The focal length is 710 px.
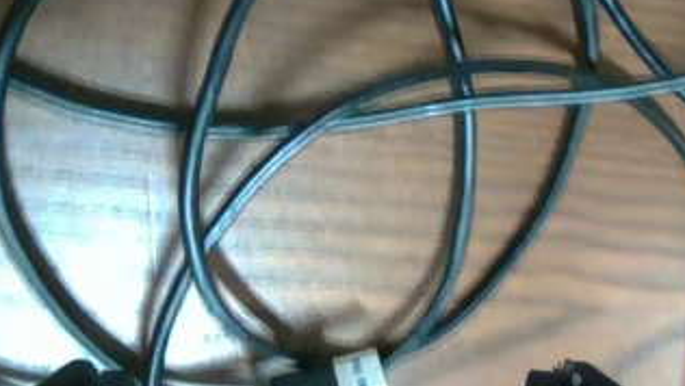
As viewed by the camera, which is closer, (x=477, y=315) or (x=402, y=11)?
(x=402, y=11)

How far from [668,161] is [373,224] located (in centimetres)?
10.5

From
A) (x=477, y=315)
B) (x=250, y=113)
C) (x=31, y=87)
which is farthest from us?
(x=477, y=315)

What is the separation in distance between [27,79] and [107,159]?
26 millimetres

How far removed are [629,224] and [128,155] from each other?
16.0 cm

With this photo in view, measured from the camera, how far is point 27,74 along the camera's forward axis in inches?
6.04

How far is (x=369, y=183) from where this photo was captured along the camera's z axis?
19.3cm

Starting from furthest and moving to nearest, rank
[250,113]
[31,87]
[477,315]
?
[477,315] → [250,113] → [31,87]

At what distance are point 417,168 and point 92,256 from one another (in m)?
0.088

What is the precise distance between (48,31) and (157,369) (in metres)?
0.085

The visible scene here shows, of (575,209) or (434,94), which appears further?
(575,209)

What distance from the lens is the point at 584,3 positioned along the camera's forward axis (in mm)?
195

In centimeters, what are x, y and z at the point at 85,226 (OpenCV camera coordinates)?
(-6.2, 0.8, 16.9)

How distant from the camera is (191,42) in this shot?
16.4 cm

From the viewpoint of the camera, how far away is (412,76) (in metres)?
0.184

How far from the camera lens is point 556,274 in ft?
0.743

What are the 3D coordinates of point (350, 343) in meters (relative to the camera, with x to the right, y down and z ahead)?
(0.002, 0.043, 0.206)

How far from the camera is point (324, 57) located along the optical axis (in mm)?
177

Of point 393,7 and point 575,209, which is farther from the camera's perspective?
point 575,209

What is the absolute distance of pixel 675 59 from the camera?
21.8 centimetres

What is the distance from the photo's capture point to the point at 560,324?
9.19 inches

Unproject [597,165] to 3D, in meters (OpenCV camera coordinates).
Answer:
(0.079, -0.009, 0.220)

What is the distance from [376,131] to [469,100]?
26mm
